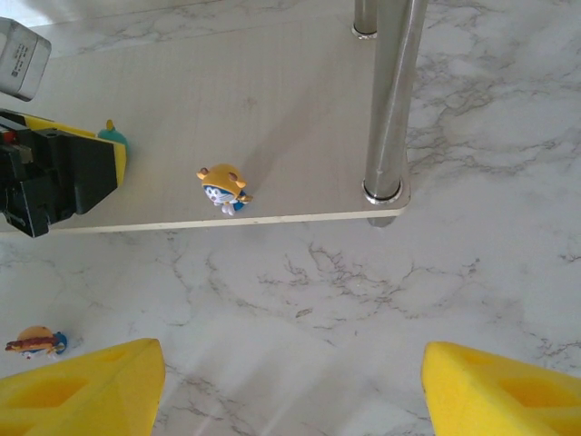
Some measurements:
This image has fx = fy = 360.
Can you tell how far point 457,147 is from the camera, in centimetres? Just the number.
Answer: 34.1
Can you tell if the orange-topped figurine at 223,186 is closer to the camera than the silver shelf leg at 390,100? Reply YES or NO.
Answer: NO
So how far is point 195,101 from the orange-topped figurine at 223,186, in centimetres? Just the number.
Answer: 12.5
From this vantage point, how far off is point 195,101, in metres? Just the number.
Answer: 0.333
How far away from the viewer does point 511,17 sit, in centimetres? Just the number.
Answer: 37.5
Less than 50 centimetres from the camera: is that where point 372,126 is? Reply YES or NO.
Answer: YES
